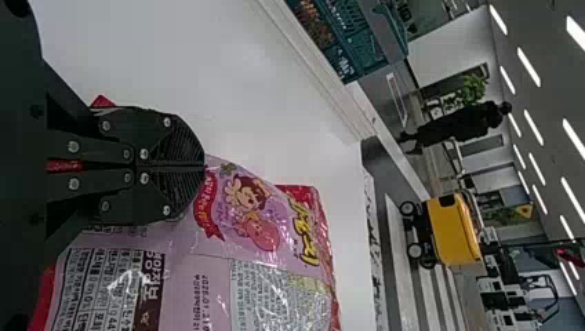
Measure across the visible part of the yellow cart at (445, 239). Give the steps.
True span ≈ 76.5 cm
Edge pixels: (437, 197), (450, 265)
Span in pixels = √((450 - 437)² + (265 - 197)²) = 69 px
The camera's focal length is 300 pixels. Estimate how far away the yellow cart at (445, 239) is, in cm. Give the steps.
Distance from the camera = focal length · true span / span in pixels = 300 · 76.5 / 69 = 332.6 cm
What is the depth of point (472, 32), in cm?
862.9
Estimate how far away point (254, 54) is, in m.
0.404
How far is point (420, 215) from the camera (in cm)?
358.9
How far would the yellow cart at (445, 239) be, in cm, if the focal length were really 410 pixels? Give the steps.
Distance from the camera = focal length · true span / span in pixels = 410 · 76.5 / 69 = 454.6 cm
